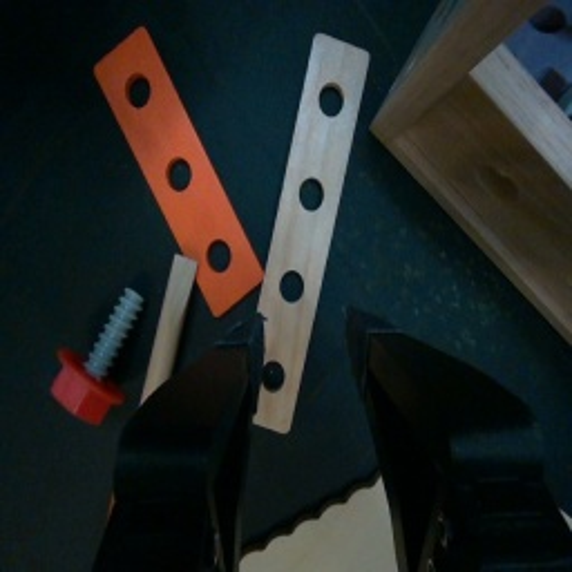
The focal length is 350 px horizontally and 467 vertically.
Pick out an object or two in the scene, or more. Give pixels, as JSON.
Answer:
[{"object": "toolbox", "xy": [479, 137]}, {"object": "orange strip", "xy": [175, 164]}, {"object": "red-headed bolt", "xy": [94, 365]}]

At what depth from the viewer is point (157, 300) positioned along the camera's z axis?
19.8 centimetres
